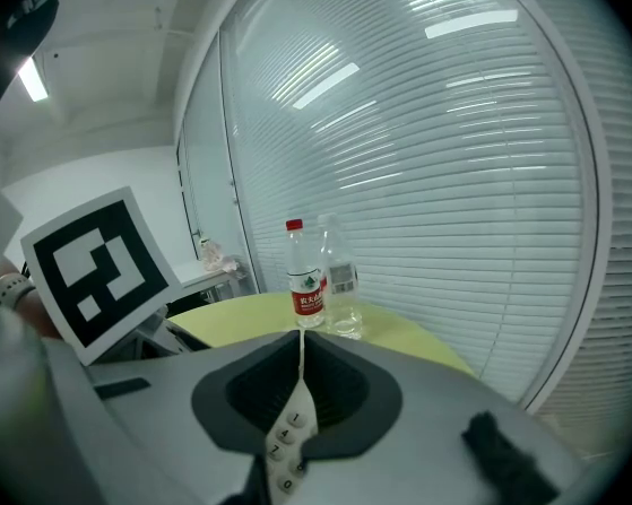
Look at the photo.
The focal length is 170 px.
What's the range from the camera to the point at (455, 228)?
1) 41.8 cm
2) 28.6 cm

2

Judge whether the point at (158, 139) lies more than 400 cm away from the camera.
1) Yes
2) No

2

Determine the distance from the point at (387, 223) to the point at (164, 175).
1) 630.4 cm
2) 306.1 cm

2

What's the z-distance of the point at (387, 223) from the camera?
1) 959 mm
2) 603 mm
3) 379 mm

3

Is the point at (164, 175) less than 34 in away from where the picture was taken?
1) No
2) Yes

1

